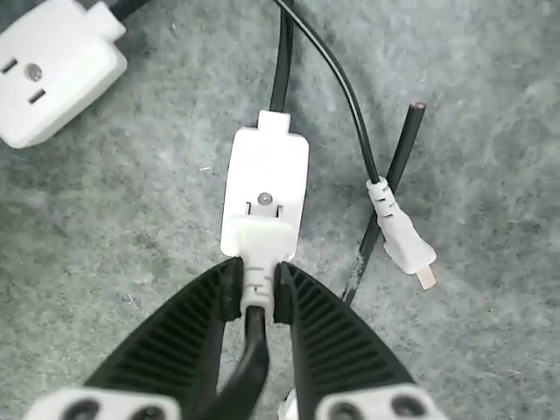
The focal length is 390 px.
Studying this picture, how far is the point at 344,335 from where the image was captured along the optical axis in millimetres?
97

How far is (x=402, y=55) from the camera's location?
153 millimetres

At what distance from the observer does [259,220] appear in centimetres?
13.8

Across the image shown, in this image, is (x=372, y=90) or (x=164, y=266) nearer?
(x=372, y=90)

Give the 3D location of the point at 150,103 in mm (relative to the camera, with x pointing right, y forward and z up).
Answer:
(-54, 155, 42)

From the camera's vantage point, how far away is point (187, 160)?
0.16m

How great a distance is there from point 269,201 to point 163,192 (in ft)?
0.17

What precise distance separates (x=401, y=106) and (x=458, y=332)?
0.363 ft

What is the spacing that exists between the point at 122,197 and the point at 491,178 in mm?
156

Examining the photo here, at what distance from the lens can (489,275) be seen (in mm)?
181

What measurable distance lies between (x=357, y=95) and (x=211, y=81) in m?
0.06

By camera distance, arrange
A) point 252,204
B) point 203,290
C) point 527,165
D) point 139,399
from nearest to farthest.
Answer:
point 139,399 → point 203,290 → point 252,204 → point 527,165

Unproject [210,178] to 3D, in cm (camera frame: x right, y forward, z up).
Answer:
(-3.3, 16.5, 1.3)

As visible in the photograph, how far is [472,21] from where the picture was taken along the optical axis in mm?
150

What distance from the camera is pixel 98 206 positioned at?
6.57 inches

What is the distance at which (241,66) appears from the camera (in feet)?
0.50

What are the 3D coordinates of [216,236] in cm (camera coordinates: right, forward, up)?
(-3.1, 17.2, -1.1)

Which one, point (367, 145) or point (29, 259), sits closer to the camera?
point (367, 145)

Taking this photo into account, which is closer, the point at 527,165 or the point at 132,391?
the point at 132,391

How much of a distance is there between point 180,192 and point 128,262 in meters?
0.04

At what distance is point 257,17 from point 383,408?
135 mm

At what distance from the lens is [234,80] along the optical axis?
154 millimetres

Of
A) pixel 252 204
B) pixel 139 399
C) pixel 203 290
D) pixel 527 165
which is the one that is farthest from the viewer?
pixel 527 165
